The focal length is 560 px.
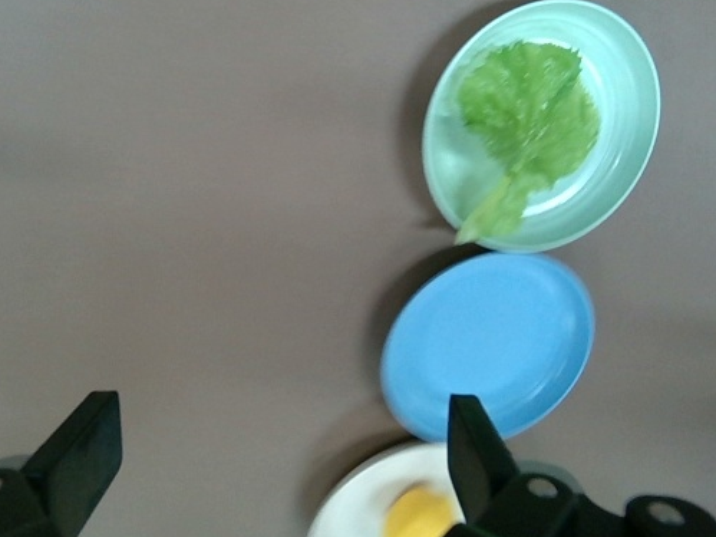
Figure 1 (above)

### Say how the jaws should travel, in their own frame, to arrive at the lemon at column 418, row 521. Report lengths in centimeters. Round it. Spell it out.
Right: ten centimetres, down: twenty-six centimetres, forward: thirty-four centimetres

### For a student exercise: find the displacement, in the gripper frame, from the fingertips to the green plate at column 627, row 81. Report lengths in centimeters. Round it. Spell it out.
Right: twenty-six centimetres, up: fourteen centimetres, forward: twenty-nine centimetres

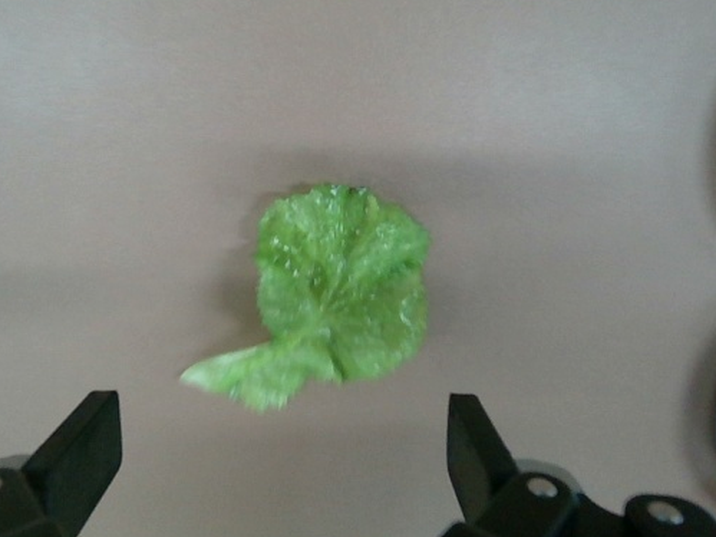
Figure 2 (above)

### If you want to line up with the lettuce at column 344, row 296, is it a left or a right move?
Right

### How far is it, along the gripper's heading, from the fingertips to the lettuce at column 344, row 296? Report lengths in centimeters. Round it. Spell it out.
Seventeen centimetres

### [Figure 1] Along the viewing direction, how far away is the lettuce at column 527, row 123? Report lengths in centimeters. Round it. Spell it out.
Forty-four centimetres

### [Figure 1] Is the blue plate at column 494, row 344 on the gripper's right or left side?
Right

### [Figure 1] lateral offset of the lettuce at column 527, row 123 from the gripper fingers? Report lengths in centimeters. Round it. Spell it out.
Right: seventeen centimetres

